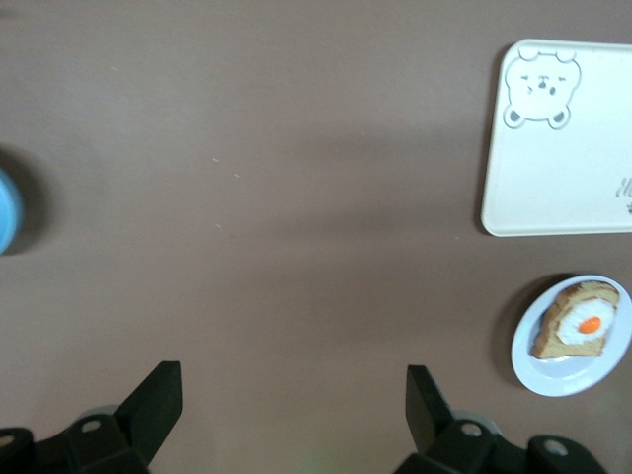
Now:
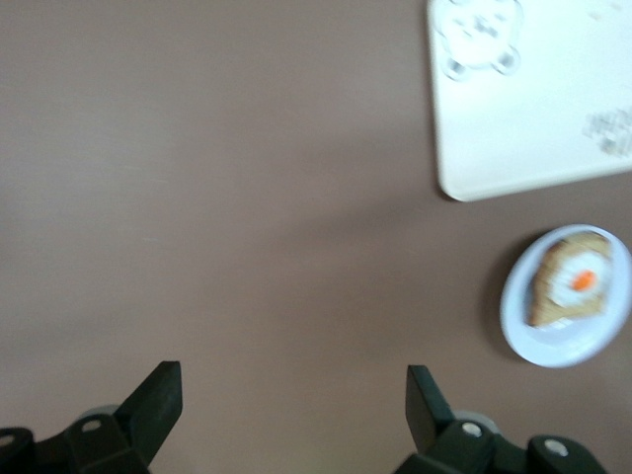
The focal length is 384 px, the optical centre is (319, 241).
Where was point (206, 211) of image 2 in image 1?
[273, 209]
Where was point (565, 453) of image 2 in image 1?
on the gripper
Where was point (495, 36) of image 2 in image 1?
[553, 94]
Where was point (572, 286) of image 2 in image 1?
[578, 328]
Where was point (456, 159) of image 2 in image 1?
[499, 198]
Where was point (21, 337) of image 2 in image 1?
[90, 292]
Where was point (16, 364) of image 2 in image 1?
[81, 316]
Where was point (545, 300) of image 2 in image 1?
[553, 337]
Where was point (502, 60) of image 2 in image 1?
[556, 117]
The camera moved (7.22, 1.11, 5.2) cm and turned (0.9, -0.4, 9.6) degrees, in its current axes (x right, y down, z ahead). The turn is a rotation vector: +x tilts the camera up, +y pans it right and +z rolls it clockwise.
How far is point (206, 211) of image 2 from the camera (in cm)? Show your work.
In image 1: (273, 209)
Lens distortion: small
With the camera's turn undone = (273, 209) rotated by (-0.9, 0.4, -9.6) degrees = (272, 223)
Disparity in x = 272 − 206 = 66 px
Pixels from centre = 272 − 319 = -47 px
Depth = (focal length × move right − pixels from centre × move ahead) ÷ disparity = (384 × 7.22 − (-47) × 5.2) ÷ 66 = (2772.48 − (-244.4)) ÷ 66 = 3016.88 ÷ 66 = 45.7 cm
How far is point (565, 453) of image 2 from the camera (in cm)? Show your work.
In image 1: it moves with the camera, so can't triangulate
Depth ≈ 9.4 cm
